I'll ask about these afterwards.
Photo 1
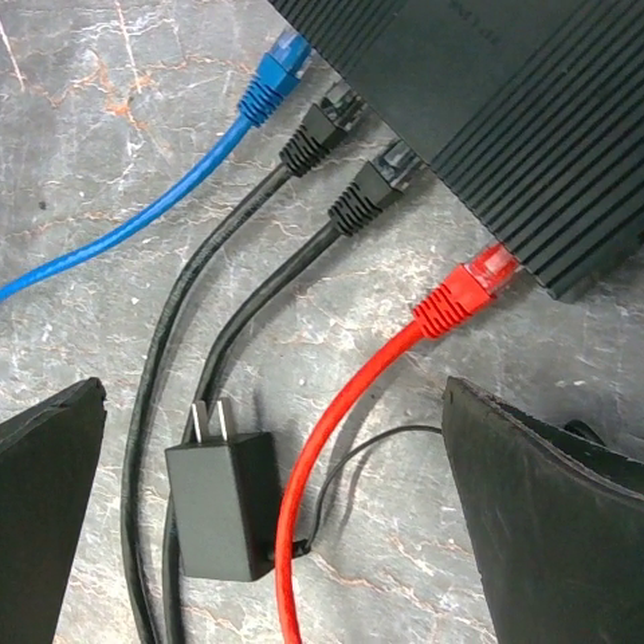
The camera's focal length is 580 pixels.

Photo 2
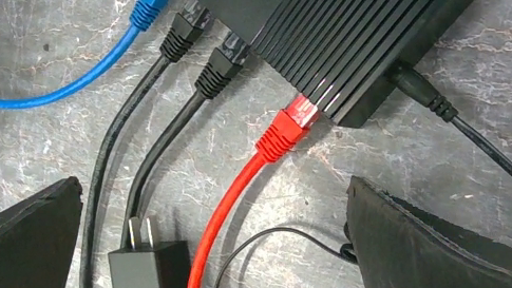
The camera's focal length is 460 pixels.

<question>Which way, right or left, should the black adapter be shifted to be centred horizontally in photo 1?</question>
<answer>right</answer>
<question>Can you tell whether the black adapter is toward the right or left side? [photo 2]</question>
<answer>left</answer>
